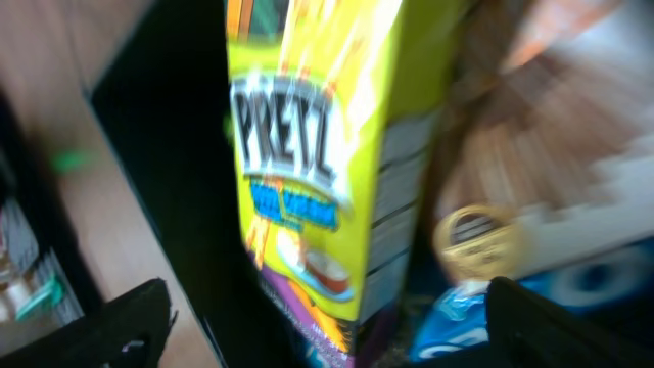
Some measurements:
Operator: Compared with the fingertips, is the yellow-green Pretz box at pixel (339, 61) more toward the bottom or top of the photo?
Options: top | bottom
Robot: top
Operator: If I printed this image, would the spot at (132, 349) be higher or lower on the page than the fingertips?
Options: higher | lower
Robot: lower
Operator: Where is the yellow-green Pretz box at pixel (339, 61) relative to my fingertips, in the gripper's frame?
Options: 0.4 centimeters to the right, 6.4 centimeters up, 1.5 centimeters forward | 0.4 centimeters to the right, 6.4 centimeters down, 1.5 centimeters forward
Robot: 0.4 centimeters to the right, 6.4 centimeters up, 1.5 centimeters forward
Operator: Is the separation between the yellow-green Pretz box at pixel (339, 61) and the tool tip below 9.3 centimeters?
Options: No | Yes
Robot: Yes
